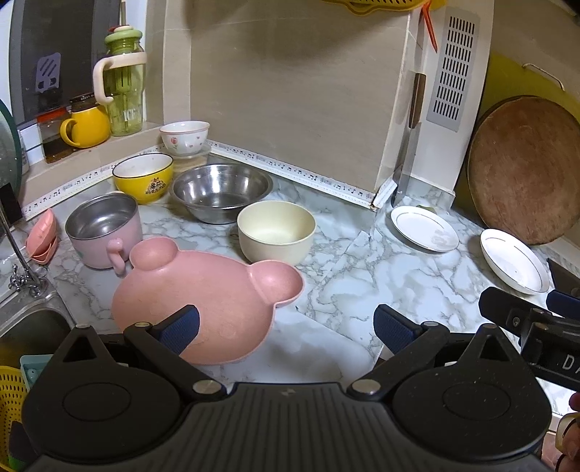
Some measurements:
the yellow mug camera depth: 40.8 centimeters.
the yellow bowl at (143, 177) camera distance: 43.9 centimeters.
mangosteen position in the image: No mangosteen in this image.
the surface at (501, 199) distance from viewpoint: 50.1 centimeters.
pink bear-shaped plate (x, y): (214, 294)
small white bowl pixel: (185, 138)
